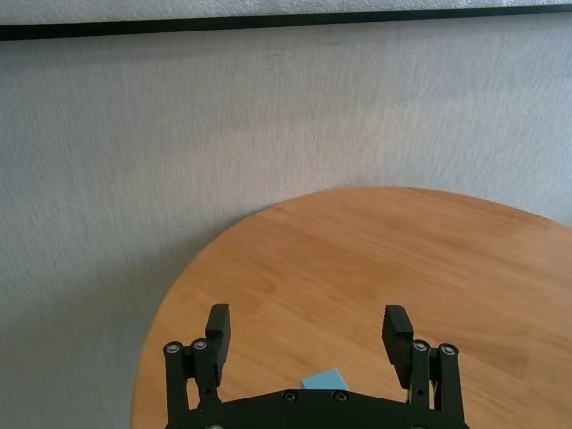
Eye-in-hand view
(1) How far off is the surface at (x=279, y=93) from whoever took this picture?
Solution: Looks like 47.9 cm.
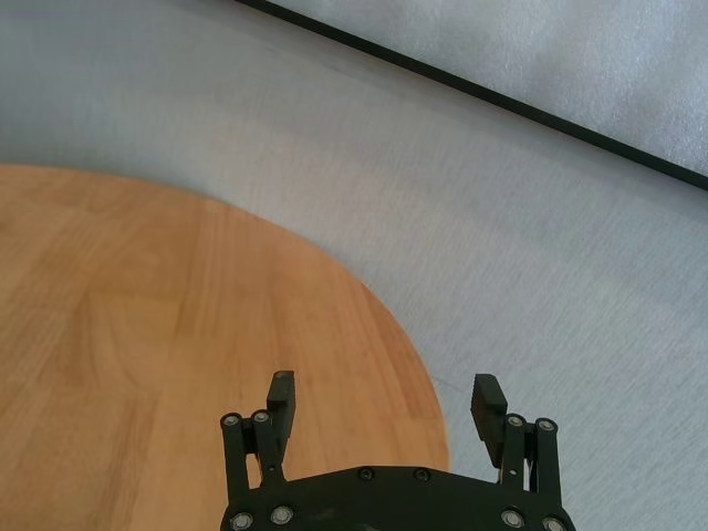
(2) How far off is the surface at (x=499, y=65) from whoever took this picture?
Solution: Looks like 42.9 cm.
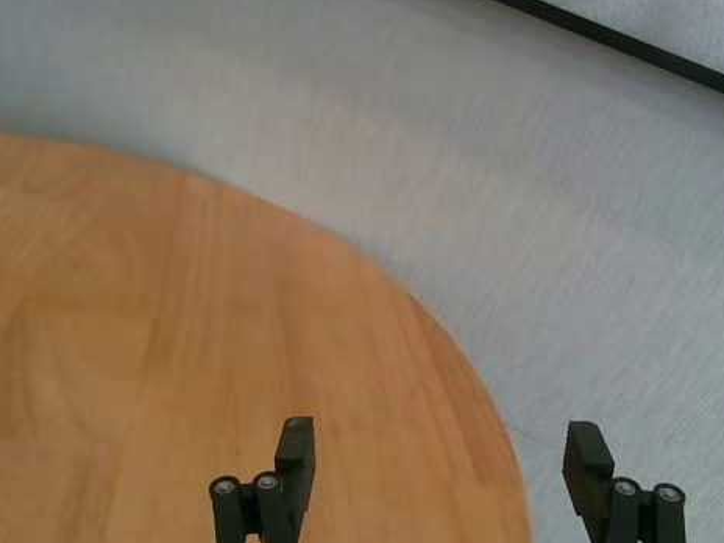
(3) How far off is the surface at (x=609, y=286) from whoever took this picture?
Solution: Looks like 52.4 cm.
